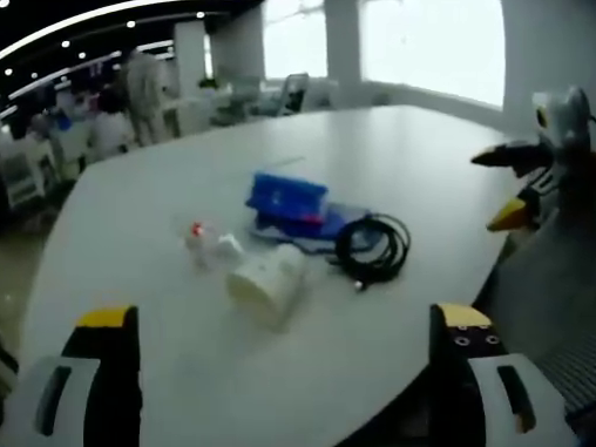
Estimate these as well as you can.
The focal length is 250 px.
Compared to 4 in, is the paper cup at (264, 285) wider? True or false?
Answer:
False.
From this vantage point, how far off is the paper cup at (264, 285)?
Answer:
235 mm.
